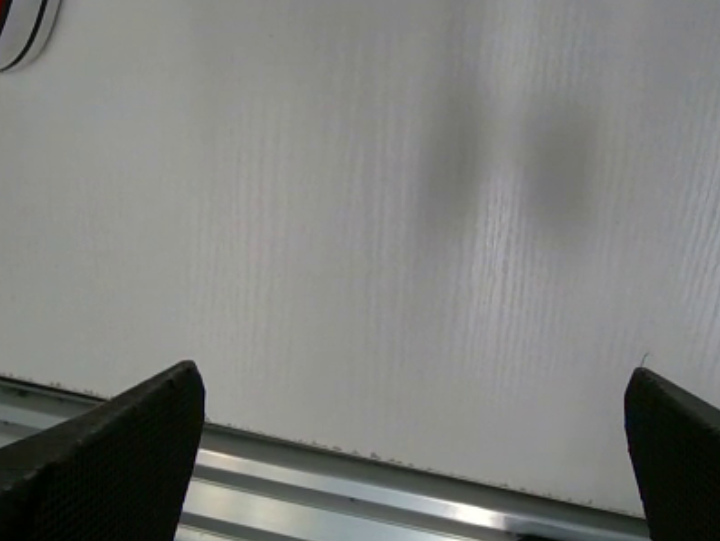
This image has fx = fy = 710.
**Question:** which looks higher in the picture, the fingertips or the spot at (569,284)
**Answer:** the spot at (569,284)

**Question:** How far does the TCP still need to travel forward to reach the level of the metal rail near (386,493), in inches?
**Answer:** 2.2 in

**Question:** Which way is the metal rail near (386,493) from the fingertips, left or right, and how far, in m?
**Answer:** 0.015 m to the left

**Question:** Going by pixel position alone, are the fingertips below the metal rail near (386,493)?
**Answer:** no

